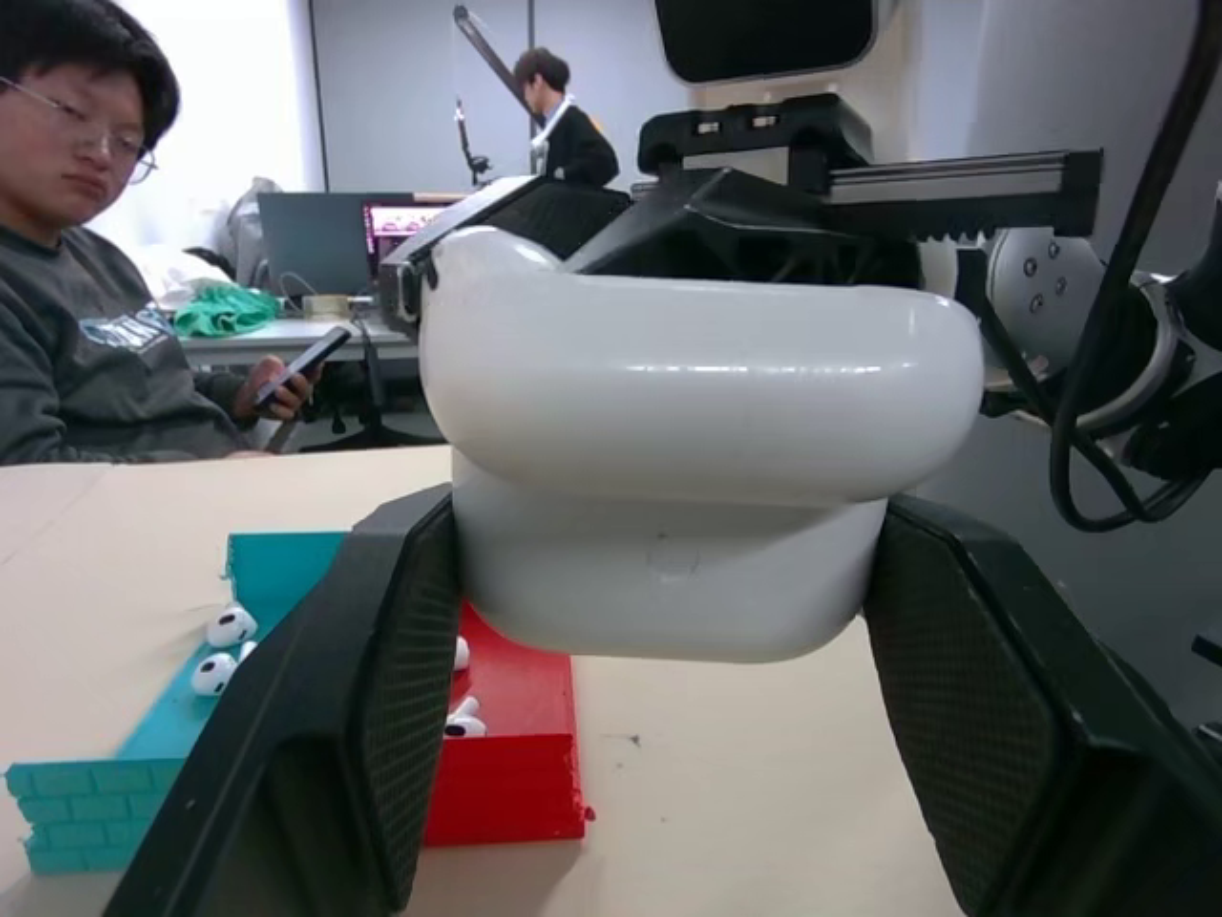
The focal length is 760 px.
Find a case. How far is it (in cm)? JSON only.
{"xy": [697, 461], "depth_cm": 7.0}
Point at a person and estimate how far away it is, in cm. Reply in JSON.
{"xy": [96, 287], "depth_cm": 87.7}
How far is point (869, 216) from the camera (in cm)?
12.9
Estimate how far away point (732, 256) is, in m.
0.107
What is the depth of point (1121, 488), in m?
0.265
